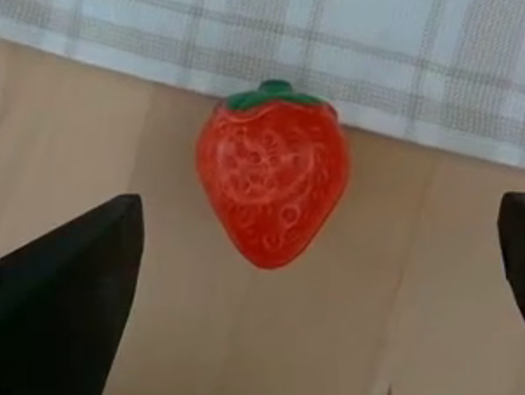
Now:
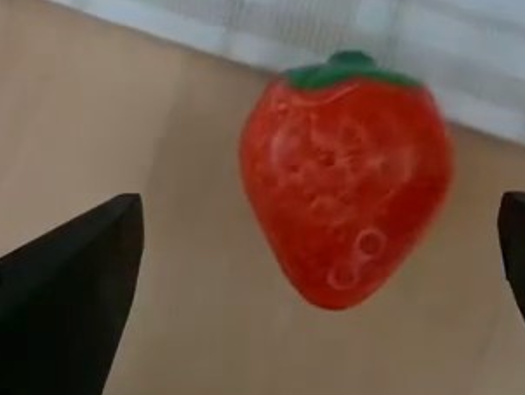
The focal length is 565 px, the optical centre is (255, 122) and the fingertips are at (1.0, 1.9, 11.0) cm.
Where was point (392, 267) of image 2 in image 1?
[310, 233]
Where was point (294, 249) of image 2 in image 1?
[237, 223]
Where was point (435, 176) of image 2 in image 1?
[334, 166]
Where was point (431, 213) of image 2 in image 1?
[334, 191]
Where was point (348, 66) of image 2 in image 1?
[269, 93]
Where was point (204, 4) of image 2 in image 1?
[164, 49]
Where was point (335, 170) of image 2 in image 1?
[261, 165]
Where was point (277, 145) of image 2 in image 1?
[221, 150]
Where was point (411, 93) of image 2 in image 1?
[312, 109]
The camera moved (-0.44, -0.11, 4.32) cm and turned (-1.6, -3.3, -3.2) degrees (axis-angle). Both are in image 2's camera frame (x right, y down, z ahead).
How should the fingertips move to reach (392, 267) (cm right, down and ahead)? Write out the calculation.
Match in image 1: (310, 233)
Lens distortion: small
With the camera's turn undone = (310, 233) rotated by (1.6, 3.3, 3.2) degrees = (337, 221)
Disparity in x = 337 - 392 = -55 px
Pixels from centre = 337 - 255 = 82 px
Depth = (focal length * move right - pixels from centre * move ahead) / disparity = (565 * (-0.44) - 82 * 4.32) / (-55) = (-248.6 - 354.24) / (-55) = -602.84 / (-55) = 11.0 cm
Right of the camera = (x - centre x) * depth / focal length = (392 - 255) * 11.0 / 565 = 2.7 cm
Down from the camera = (y - centre y) * depth / focal length = (267 - 122) * 11.0 / 565 = 2.8 cm
From the fingertips = (right, down, depth) - fingertips = (2.7, 2.8, 11.0) - (1.0, 1.9, 11.0) = (1.7, 0.9, 0.0) cm
Between the fingers? yes
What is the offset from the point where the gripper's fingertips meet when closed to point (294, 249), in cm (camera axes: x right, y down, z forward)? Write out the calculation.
Match in image 1: (237, 223)
Lens distortion: small
With the camera's turn undone = (237, 223) rotated by (1.6, 3.3, 3.2) degrees = (264, 207)
Disparity in y = 207 - 249 = -42 px
Pixels from centre = 207 - 122 = 85 px
Depth = (focal length * move down - pixels from centre * move ahead) / disparity = (565 * (-0.11) - 85 * 4.32) / (-42) = (-62.15 - 367.2) / (-42) = -429.35 / (-42) = 10.2 cm
Right of the camera = (x - centre x) * depth / focal length = (294 - 255) * 10.2 / 565 = 0.7 cm
Down from the camera = (y - centre y) * depth / focal length = (249 - 122) * 10.2 / 565 = 2.3 cm
From the fingertips = (right, down, depth) - fingertips = (0.7, 2.3, 10.2) - (1.0, 1.9, 11.0) = (-0.3, 0.4, -0.8) cm
Between the fingers? yes
